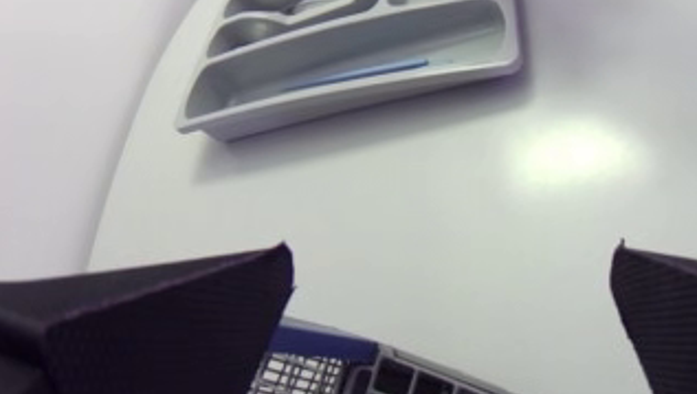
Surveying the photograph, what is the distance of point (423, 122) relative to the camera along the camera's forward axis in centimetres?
41.5

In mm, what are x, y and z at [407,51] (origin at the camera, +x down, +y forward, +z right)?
(-138, 459, 55)

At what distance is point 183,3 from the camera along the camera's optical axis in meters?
0.833

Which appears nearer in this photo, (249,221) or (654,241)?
(654,241)

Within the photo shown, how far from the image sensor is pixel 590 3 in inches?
14.82

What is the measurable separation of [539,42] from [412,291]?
0.768 ft

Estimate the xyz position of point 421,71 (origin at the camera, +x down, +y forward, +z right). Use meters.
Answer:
(-0.100, 0.385, 0.057)

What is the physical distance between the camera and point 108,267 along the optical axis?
0.572 m

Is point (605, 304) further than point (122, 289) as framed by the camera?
Yes

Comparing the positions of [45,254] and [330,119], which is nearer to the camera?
[330,119]

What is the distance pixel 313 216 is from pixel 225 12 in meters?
0.311

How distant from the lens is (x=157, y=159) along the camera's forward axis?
0.614m

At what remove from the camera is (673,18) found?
326 millimetres

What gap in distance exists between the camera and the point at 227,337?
0.085m

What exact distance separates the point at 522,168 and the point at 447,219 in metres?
0.067

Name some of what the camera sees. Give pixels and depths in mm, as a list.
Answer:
- organizer (352, 82): 411 mm

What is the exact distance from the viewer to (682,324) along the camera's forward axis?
6.7 centimetres

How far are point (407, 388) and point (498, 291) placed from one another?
5.26 inches
